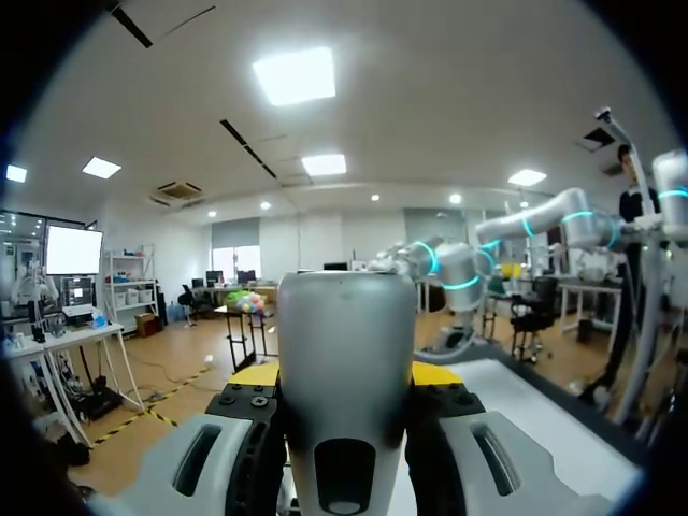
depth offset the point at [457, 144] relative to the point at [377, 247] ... -2.26 metres.
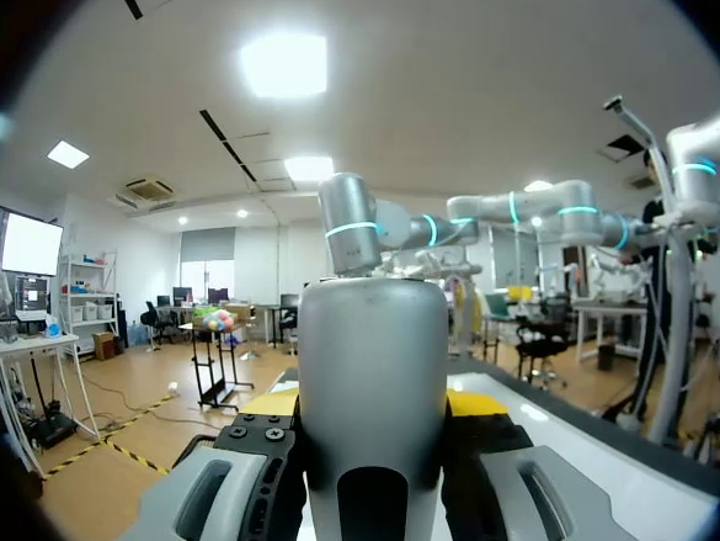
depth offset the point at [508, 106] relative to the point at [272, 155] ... -1.06 metres.
